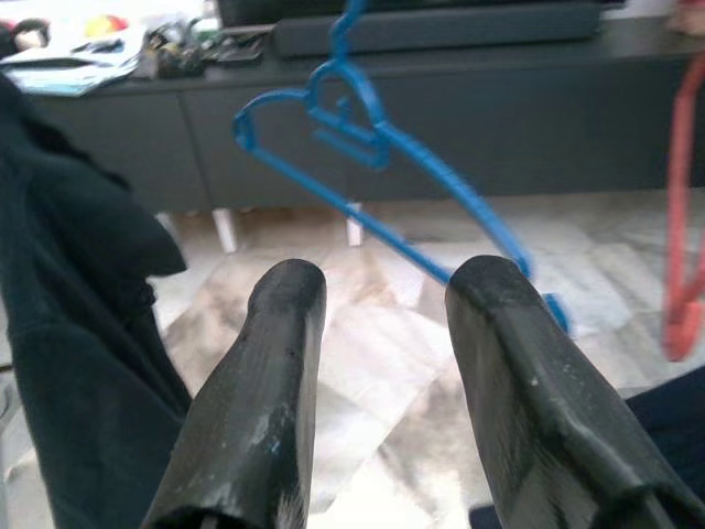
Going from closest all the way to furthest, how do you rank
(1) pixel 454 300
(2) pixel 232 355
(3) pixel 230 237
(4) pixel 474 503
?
(2) pixel 232 355, (1) pixel 454 300, (4) pixel 474 503, (3) pixel 230 237

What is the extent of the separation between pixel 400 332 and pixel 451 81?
1.888 feet

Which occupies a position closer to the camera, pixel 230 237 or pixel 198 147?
pixel 198 147

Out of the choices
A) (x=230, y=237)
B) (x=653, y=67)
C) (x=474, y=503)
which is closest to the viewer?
(x=474, y=503)

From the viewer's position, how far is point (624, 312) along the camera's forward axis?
1.063 meters

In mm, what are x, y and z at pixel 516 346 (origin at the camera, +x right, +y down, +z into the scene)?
(26, 12, 69)

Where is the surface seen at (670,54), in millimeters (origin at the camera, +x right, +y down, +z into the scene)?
(650, -437, 889)

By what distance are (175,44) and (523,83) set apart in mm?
806

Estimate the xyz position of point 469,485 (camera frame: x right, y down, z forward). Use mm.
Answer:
(208, 386, 775)

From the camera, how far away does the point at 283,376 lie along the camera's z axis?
6.3cm

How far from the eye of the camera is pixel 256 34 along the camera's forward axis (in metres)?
1.131

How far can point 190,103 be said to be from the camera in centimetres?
98.0

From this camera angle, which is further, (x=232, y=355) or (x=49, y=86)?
(x=49, y=86)

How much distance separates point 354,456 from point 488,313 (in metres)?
0.826

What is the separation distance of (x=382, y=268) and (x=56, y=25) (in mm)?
1097

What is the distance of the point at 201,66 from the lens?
99.7 cm

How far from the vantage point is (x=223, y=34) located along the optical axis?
45.96 inches

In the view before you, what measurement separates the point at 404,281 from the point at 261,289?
1.117m

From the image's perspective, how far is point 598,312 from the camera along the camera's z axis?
1.068 m

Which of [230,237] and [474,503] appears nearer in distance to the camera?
[474,503]

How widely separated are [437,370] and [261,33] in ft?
3.113

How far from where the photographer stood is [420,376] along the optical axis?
958 millimetres

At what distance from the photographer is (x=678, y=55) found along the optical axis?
893mm
